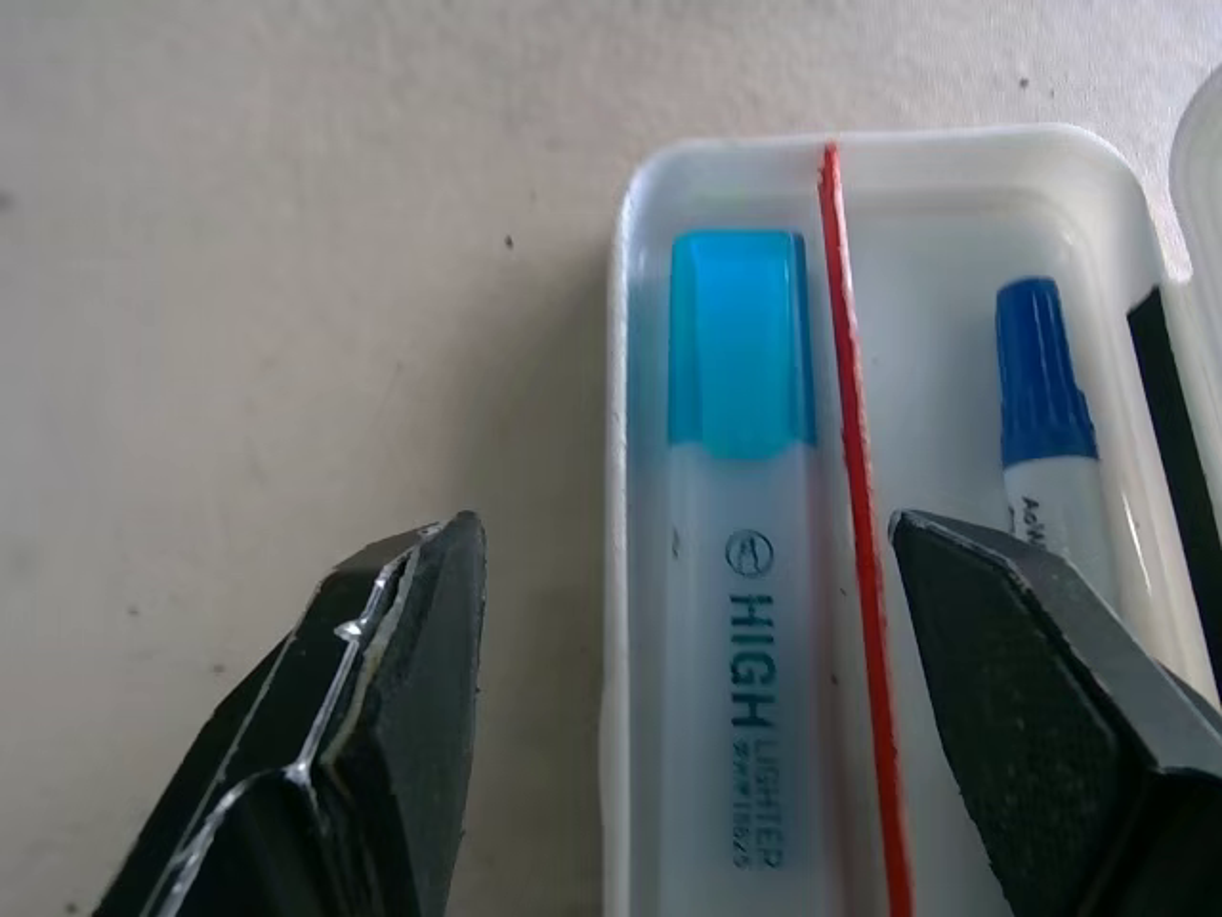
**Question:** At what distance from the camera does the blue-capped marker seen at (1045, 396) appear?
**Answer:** Somewhere near 11.5 centimetres.

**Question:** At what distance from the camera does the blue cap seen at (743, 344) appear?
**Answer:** Somewhere near 12.0 centimetres.

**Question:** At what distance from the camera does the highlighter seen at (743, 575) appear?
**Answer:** Somewhere near 11.2 centimetres.

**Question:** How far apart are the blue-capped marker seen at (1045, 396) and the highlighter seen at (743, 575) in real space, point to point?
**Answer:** That's roughly 5.4 centimetres.

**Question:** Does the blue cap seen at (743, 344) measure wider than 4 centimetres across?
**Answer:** No

